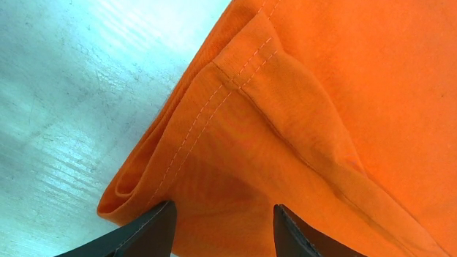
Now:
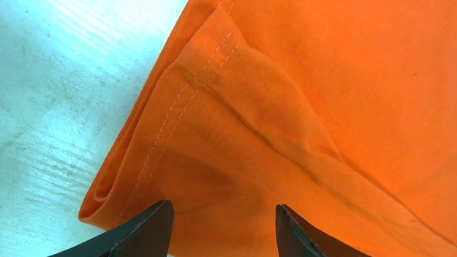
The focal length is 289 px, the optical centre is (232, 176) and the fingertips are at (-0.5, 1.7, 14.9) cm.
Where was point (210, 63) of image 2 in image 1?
[247, 66]
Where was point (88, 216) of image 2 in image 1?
[109, 212]
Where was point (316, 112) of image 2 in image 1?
[345, 125]
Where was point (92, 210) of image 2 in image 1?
[113, 206]
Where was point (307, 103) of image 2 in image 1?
[337, 115]
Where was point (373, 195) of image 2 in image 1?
[395, 214]
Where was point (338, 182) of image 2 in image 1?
[362, 198]
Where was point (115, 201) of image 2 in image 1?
[139, 199]
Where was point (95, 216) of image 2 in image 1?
[116, 213]
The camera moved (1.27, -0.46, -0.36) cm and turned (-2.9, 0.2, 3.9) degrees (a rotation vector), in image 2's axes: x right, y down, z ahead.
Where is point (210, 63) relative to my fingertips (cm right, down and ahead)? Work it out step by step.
Same point in image 1: (247, 66)
Lens distortion: small
Corrected for the turn = (247, 66) rotated by (2.9, -0.2, -3.9) degrees = (238, 48)
Shift in x = 238 - 210 = 28 px
Pixels from centre = 238 - 232 = 6 px
Depth = (focal length * move right - pixels from centre * move ahead) / shift = (289 * 1.27 - 6 * (-0.36)) / 28 = (367.03 - (-2.16)) / 28 = 369.19 / 28 = 13.2 cm
Right of the camera = (x - centre x) * depth / focal length = (210 - 232) * 13.2 / 289 = -1.0 cm
Down from the camera = (y - centre y) * depth / focal length = (63 - 176) * 13.2 / 289 = -5.2 cm
Offset = (right, down, depth) - fingertips = (-1.0, -5.2, 13.2) - (-0.5, 1.7, 14.9) = (-0.5, -6.9, -1.7) cm
Between the fingers? no
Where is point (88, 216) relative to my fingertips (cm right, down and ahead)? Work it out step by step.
Same point in image 1: (109, 212)
Lens distortion: small
Corrected for the turn = (109, 212) rotated by (2.9, -0.2, -3.9) degrees = (111, 206)
Shift in x = 111 - 88 = 23 px
Pixels from centre = 111 - 232 = -121 px
Depth = (focal length * move right - pixels from centre * move ahead) / shift = (289 * 1.27 - (-121) * (-0.36)) / 23 = (367.03 - 43.56) / 23 = 323.47 / 23 = 14.1 cm
Right of the camera = (x - centre x) * depth / focal length = (88 - 232) * 14.1 / 289 = -7.0 cm
Down from the camera = (y - centre y) * depth / focal length = (216 - 176) * 14.1 / 289 = 2.0 cm
Offset = (right, down, depth) - fingertips = (-7.0, 2.0, 14.1) - (-0.5, 1.7, 14.9) = (-6.5, 0.3, -0.8) cm
Between the fingers? no
